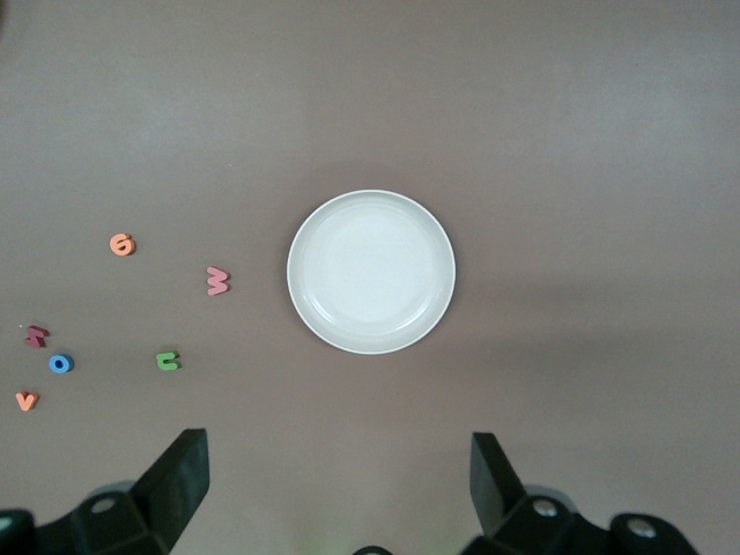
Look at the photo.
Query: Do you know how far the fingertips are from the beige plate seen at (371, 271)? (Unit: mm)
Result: 393 mm
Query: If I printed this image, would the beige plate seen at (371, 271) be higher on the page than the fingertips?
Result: yes
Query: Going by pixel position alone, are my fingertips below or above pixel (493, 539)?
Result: above
